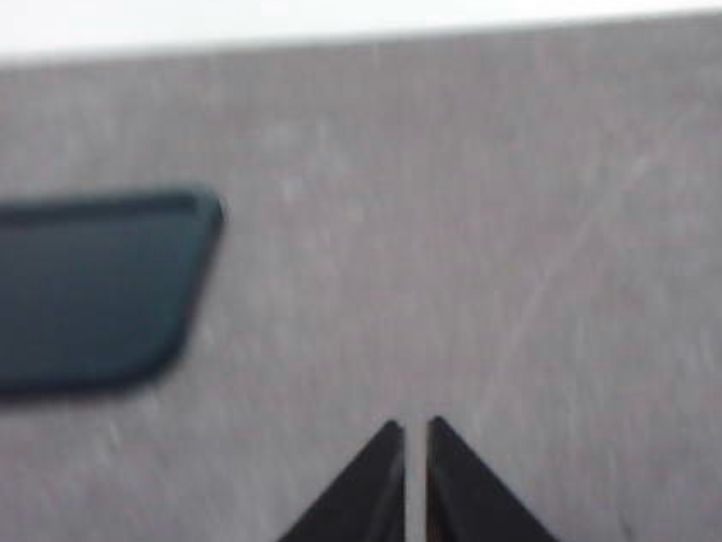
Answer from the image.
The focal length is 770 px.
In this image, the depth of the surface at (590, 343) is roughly 32.8 centimeters.
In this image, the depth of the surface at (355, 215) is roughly 43.9 centimeters.
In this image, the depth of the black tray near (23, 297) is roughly 39.0 centimeters.
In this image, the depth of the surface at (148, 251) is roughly 41.6 centimeters.
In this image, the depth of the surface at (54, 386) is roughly 33.0 centimeters.
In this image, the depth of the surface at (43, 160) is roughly 53.3 centimeters.
